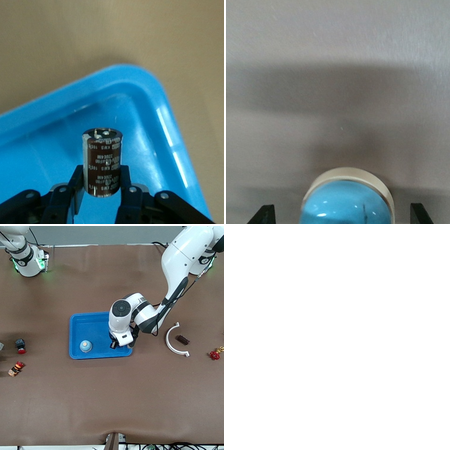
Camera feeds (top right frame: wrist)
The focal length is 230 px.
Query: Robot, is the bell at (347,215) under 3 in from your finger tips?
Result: Yes.
